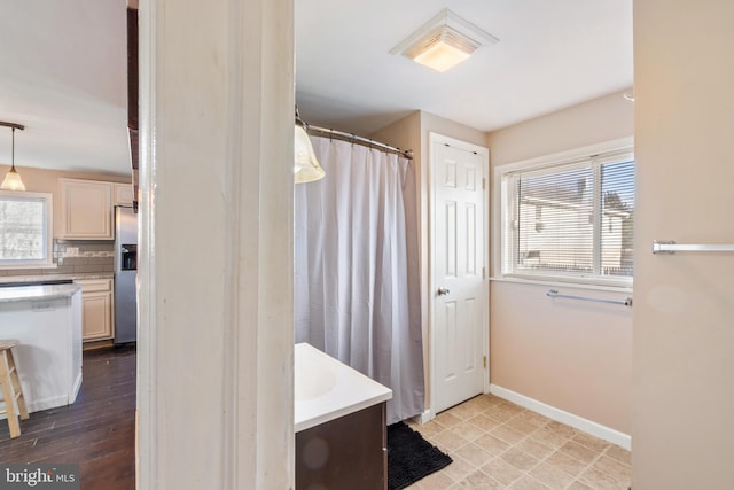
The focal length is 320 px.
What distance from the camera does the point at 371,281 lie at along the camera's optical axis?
2270 millimetres

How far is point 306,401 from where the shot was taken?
108cm

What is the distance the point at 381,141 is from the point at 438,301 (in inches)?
57.1

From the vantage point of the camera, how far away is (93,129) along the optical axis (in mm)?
2732

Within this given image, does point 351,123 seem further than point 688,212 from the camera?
Yes

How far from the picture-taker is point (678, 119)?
1.04 meters

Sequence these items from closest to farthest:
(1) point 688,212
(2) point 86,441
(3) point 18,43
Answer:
(1) point 688,212 < (3) point 18,43 < (2) point 86,441

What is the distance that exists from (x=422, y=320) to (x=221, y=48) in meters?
2.32

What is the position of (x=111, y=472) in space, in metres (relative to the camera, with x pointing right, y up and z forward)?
(-1.49, -1.32, 1.88)

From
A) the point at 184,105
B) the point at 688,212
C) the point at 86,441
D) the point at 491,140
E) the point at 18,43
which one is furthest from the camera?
the point at 491,140

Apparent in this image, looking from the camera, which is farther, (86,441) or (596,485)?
(86,441)

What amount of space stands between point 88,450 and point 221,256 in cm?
270

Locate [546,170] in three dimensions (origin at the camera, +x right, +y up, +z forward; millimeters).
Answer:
(1401, 582, 2523)

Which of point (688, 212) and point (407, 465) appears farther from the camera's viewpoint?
point (407, 465)

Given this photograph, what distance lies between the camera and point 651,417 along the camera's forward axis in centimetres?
110

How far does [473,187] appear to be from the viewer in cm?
274

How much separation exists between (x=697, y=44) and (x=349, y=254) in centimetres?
178

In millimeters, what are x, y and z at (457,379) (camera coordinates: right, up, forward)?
(733, -1092, 2631)

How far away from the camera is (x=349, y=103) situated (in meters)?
2.29

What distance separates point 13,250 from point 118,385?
2.46 metres

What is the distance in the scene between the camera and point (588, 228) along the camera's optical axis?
2.31 m

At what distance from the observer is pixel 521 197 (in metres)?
2.71

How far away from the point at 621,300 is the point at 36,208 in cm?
603
